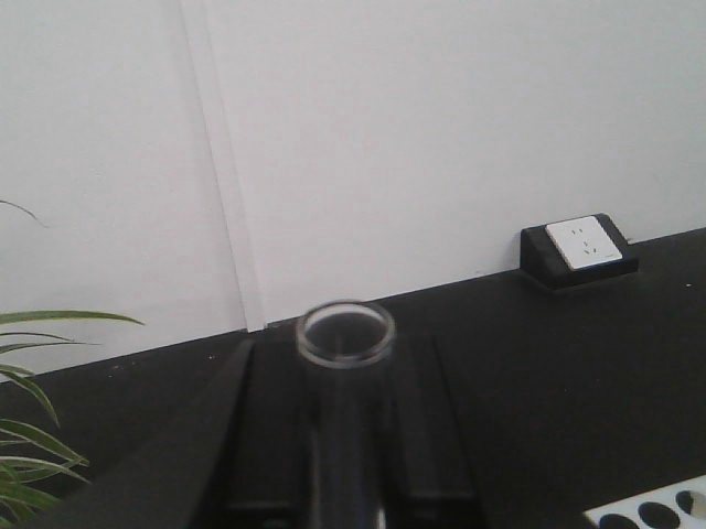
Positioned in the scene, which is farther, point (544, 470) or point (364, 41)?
point (364, 41)

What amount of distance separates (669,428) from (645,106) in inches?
20.65

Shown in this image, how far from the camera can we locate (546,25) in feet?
2.51

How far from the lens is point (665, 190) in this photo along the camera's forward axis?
2.991 ft

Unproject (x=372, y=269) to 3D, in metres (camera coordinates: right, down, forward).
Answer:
(0.043, 0.040, 0.826)

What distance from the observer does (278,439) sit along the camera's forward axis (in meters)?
0.09

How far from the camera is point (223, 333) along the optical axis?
796mm

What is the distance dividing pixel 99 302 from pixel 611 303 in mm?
704

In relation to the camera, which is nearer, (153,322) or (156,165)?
(156,165)

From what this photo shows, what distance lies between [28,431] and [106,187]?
0.29m

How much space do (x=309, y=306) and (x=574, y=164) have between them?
0.47m

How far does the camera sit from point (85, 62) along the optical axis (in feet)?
2.08

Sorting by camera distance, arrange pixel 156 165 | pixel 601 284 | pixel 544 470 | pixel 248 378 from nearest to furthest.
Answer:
pixel 248 378 → pixel 544 470 → pixel 156 165 → pixel 601 284

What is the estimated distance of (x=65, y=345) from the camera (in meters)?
0.75

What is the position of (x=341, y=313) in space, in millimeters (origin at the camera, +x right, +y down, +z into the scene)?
(0, 13, 98)

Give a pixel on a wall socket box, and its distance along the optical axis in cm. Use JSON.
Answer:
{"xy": [579, 249], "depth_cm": 83.2}

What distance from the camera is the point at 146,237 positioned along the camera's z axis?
2.371 feet

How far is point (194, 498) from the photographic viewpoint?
0.07 m
